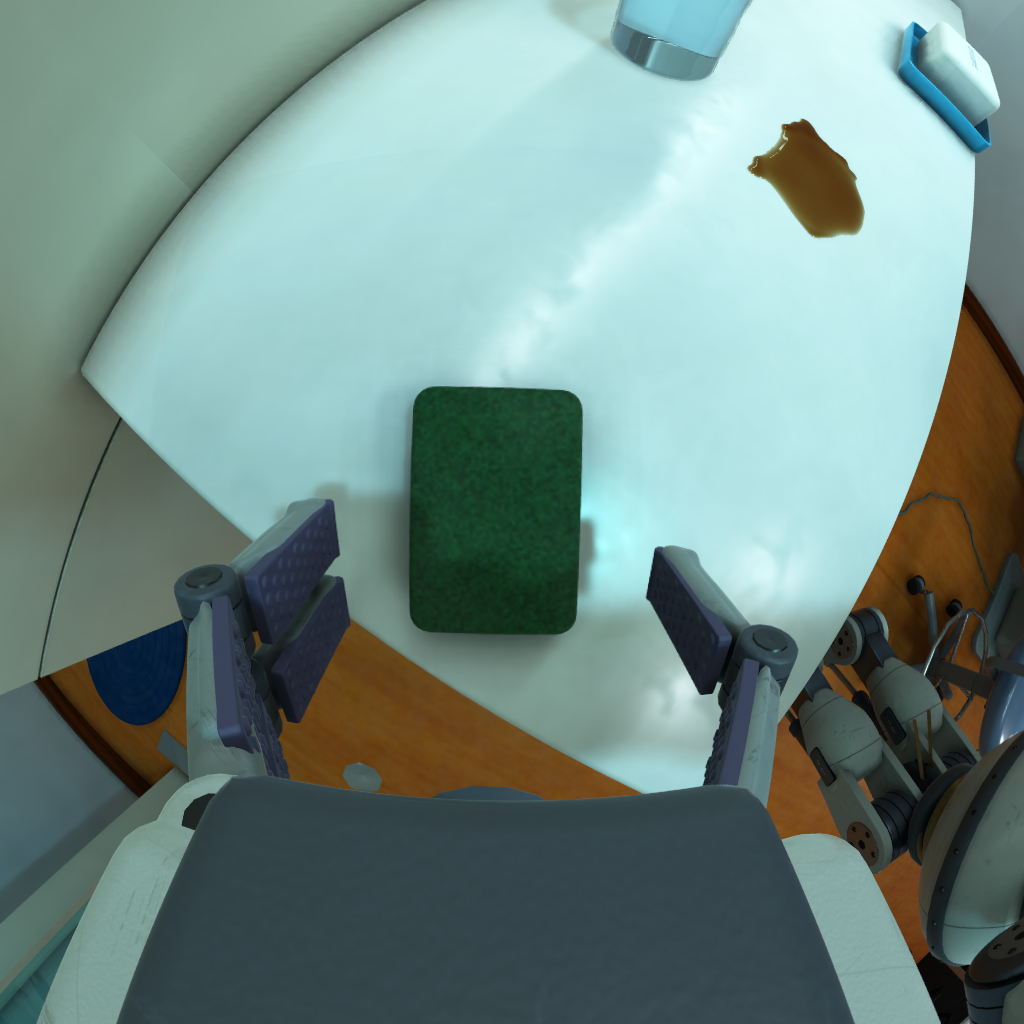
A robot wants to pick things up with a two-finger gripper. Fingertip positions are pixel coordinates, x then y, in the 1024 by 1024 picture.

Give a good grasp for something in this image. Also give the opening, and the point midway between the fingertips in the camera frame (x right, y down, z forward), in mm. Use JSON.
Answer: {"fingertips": [[394, 509], [594, 511]], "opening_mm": 86, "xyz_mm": [-7, -1, 197]}

